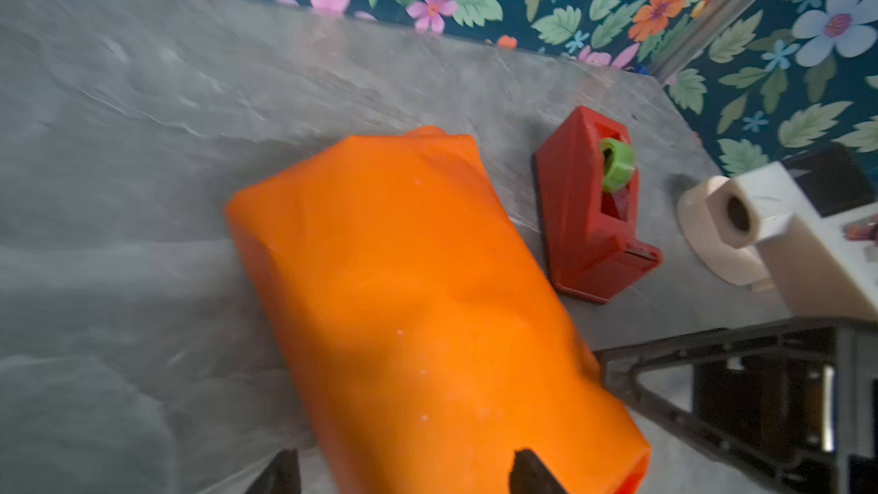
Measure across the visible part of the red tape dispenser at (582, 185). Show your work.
Real size ≈ 15.9 cm
Edges: (565, 119), (613, 297)
Apparent size = √((613 - 565)² + (297 - 119)²) = 184 px
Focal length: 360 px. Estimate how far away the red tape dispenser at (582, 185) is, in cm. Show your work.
Depth = focal length · real size / apparent size = 360 · 15.9 / 184 = 31.1 cm
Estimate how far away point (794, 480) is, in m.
0.130
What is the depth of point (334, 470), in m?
0.164
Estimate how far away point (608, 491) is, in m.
0.155
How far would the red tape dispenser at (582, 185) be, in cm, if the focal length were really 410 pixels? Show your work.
Depth = focal length · real size / apparent size = 410 · 15.9 / 184 = 35.4 cm
